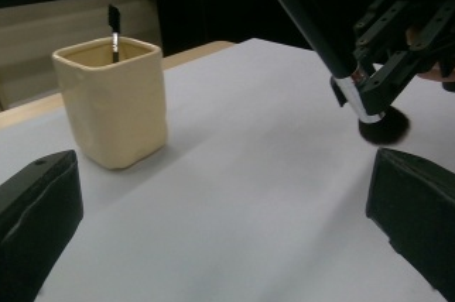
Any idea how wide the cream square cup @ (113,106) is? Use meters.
Approximately 0.094 meters.
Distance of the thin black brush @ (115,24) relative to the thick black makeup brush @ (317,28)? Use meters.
Approximately 0.215 meters.
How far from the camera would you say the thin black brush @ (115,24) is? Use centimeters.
Approximately 31.3 centimeters.
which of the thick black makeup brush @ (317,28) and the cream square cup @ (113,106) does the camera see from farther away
The cream square cup.
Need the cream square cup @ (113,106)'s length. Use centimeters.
Approximately 13.3 centimeters.
